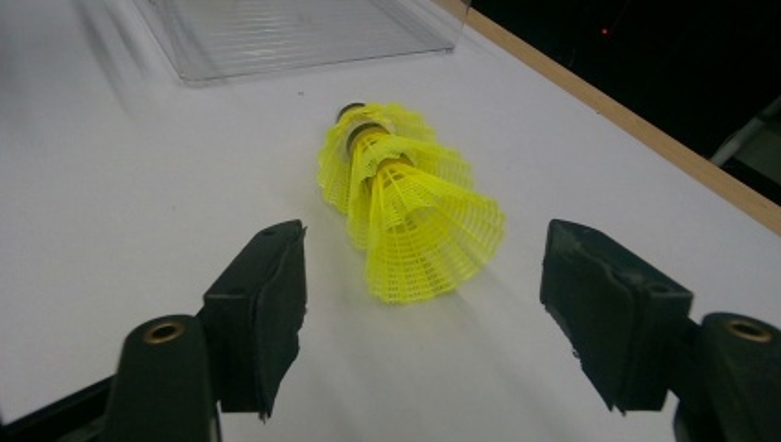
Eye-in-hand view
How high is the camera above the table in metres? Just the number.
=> 0.16
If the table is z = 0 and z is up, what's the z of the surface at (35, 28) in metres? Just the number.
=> 0.00
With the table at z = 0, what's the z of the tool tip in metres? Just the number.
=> 0.08
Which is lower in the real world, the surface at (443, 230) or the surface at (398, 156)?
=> surface at (443, 230)
